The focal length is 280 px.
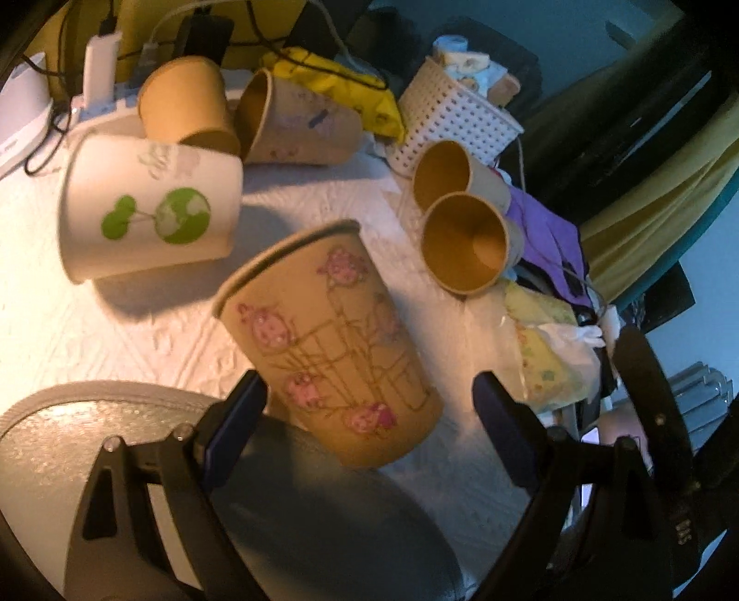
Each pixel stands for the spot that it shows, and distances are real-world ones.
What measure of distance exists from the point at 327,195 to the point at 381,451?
17.6 cm

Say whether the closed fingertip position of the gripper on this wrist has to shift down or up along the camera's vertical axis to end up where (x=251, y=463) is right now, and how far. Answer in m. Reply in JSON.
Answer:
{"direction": "down", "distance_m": 0.036}

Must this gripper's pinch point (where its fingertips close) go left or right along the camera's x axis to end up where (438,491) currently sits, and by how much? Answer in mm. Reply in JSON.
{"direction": "right", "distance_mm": 43}

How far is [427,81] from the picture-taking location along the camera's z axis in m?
0.211

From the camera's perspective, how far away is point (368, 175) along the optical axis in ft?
0.792

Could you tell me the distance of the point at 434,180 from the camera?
24.8 cm

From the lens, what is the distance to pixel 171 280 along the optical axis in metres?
0.119

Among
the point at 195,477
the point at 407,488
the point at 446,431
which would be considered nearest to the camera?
the point at 195,477

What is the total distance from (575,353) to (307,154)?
0.241m

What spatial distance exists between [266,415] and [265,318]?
0.188ft

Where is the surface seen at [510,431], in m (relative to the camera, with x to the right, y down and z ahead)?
(0.046, 0.042, 0.076)

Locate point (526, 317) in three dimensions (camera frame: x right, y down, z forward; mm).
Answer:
(109, 10, 172)

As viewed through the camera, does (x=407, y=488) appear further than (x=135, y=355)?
Yes

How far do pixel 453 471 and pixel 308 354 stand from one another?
0.444 ft

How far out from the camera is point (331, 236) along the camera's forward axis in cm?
9.0

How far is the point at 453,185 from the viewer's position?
9.42 inches

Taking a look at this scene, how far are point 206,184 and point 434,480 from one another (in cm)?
19.5

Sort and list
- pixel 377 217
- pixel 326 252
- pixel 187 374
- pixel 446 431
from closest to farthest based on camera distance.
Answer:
pixel 326 252 < pixel 187 374 < pixel 446 431 < pixel 377 217

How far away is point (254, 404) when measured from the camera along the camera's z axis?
9.5 centimetres

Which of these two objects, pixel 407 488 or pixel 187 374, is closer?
pixel 187 374

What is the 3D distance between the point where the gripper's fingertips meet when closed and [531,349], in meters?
0.109

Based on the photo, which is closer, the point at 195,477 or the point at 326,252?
the point at 195,477

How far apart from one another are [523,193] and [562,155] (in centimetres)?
70.4

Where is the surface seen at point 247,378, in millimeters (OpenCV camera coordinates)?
(-45, 29, 97)

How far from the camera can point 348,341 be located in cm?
8.8

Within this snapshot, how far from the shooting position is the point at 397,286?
196mm

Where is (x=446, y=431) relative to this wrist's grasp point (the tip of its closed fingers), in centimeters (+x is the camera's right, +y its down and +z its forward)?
(5.0, 4.7, 3.2)
